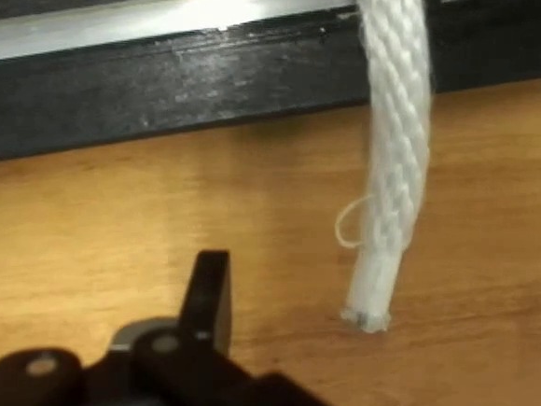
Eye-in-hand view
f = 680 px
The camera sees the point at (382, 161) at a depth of 18.6 cm.
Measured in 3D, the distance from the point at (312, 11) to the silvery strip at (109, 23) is 5.8 cm.
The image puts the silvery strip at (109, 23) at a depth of 19.7 cm.
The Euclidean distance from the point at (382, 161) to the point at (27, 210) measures 13.7 cm.
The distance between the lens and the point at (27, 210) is 25.1 cm.
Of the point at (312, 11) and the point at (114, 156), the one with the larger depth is the point at (114, 156).
